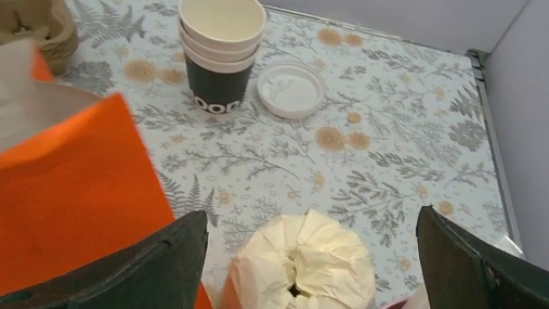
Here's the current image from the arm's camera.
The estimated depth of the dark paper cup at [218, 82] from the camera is 47 centimetres.
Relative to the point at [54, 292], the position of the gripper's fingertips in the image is higher.
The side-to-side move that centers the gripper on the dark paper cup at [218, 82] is 11 centimetres to the left.
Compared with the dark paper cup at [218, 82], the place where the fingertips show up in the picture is lower.
